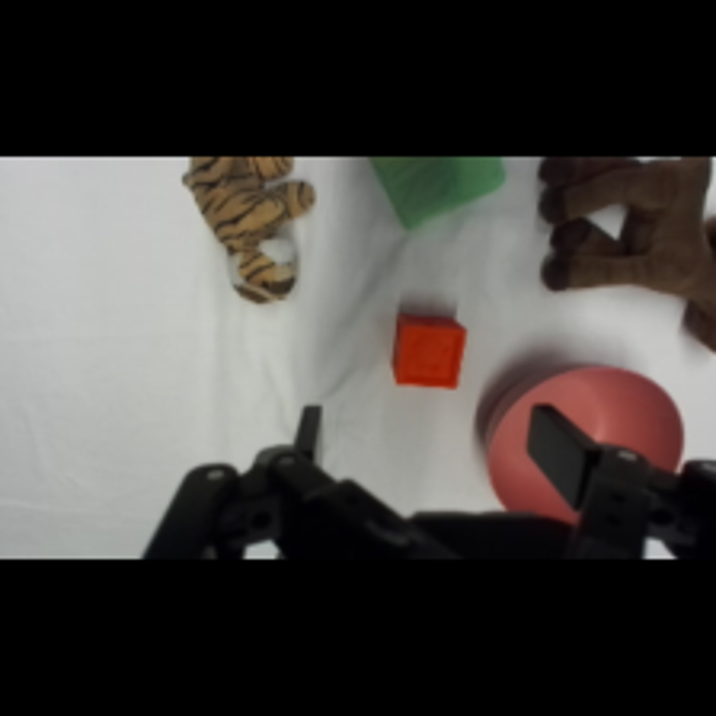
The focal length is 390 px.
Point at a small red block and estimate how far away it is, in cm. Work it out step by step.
Location: (429, 350)
Edge pixels: (393, 345), (463, 354)
Apparent span = sqrt((463 - 393)^2 + (354 - 345)^2) = 71 px
Physical span ≈ 6.3 cm
Depth = focal length * physical span / apparent span = 390 * 6.3 / 71 = 34.6 cm
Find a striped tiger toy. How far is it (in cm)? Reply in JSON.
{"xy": [247, 215], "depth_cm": 29.9}
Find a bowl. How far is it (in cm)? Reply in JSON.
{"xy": [599, 417], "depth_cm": 40.5}
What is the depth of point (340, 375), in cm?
40.4
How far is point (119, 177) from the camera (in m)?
0.351
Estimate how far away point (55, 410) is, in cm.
42.1
